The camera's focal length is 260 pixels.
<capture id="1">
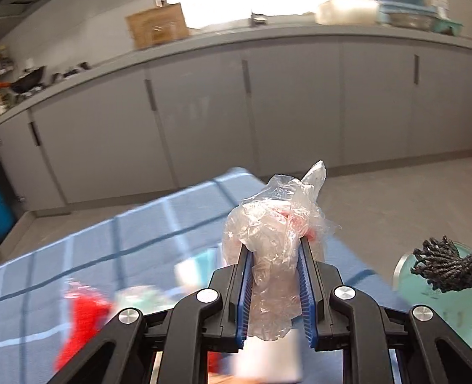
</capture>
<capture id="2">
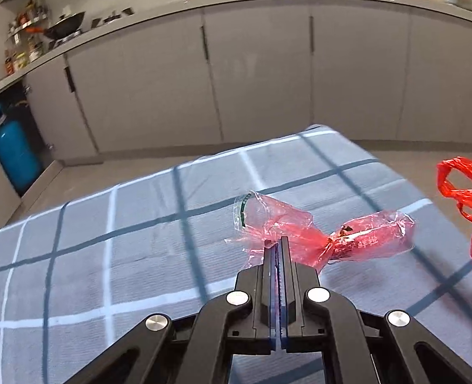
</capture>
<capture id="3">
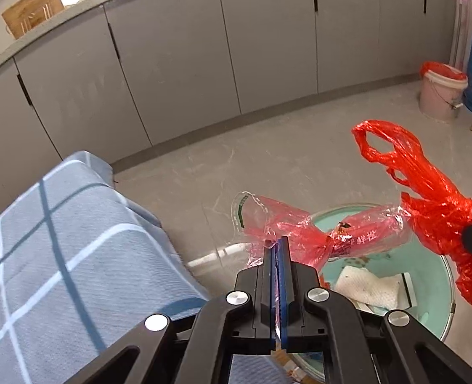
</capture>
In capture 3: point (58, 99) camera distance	0.82 meters.
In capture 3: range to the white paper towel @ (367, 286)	0.31 meters.
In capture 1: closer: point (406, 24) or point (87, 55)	Point (406, 24).
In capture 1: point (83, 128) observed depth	1.16 meters.
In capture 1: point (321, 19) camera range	1.01 meters.
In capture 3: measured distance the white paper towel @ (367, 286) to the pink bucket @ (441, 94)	1.16 meters.
